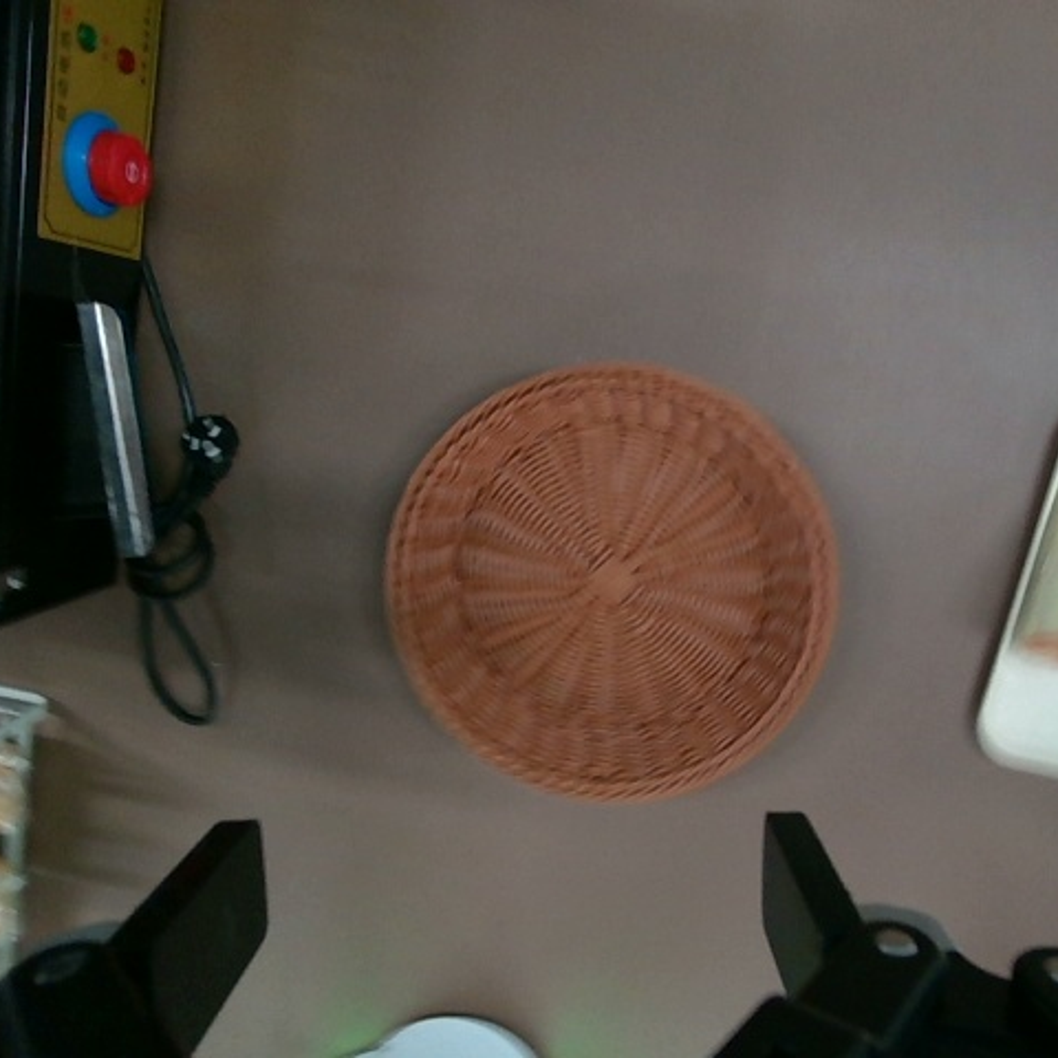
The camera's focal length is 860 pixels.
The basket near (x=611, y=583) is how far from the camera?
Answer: 60.4 centimetres
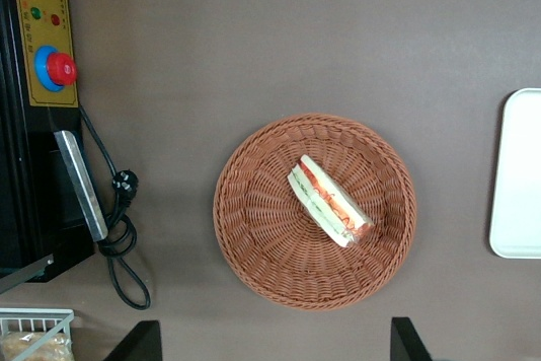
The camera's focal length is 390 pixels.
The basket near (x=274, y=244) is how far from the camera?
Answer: 62.3 centimetres
